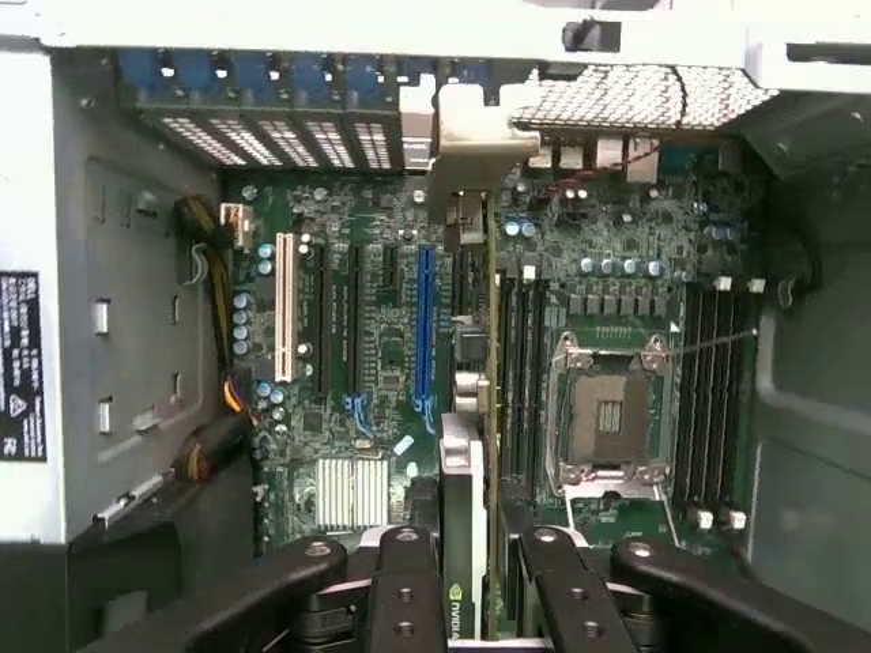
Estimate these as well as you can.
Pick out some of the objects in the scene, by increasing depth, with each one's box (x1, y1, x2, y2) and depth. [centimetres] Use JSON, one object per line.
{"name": "black cable bundle", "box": [173, 196, 233, 375], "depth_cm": 25.3}
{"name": "black cable bundle", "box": [174, 411, 253, 482], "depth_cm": 26.3}
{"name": "green computer motherboard", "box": [225, 148, 765, 554], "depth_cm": 32.5}
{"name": "silver heatsink", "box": [316, 458, 389, 532], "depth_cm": 33.0}

